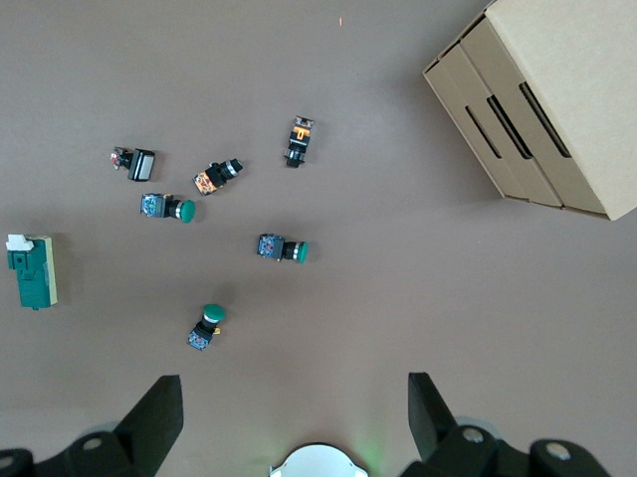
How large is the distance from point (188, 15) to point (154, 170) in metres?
0.25

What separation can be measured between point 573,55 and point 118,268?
703 mm

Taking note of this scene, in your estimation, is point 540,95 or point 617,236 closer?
point 540,95

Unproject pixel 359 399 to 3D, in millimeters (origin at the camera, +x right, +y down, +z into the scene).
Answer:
(72, 296, 711)

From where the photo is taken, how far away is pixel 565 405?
70.2cm

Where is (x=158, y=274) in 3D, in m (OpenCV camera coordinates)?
(-0.283, 0.061, 0.671)

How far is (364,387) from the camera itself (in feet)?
2.31

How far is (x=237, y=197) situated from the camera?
2.099 feet

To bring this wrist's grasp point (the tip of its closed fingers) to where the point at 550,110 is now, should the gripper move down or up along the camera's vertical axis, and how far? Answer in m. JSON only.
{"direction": "up", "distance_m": 0.183}

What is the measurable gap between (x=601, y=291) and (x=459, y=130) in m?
0.38

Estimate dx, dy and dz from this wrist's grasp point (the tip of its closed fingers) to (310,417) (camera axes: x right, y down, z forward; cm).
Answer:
(-1.0, 27.5, 55.7)

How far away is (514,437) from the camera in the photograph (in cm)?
71.8

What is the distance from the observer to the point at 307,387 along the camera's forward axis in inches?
27.86

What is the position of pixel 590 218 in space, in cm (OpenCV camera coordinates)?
(44.6, -3.6, 63.1)

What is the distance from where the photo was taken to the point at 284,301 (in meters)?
0.68

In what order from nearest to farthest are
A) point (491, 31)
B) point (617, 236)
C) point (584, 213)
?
point (491, 31) < point (584, 213) < point (617, 236)

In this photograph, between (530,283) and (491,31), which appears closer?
(491,31)

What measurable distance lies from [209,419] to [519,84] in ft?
2.40

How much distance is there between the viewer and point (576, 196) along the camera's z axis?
0.41 m

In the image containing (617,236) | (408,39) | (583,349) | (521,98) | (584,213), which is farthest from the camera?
(583,349)

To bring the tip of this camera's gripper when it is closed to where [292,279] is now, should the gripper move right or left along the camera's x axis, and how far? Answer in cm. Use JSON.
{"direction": "left", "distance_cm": 3.9}

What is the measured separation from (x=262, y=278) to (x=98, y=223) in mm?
296

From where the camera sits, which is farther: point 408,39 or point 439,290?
point 439,290

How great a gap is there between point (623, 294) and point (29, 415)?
3.647 feet

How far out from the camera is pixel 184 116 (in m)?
0.61

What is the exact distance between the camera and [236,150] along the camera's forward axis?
24.59 inches

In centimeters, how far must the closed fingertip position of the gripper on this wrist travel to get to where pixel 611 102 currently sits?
39.4
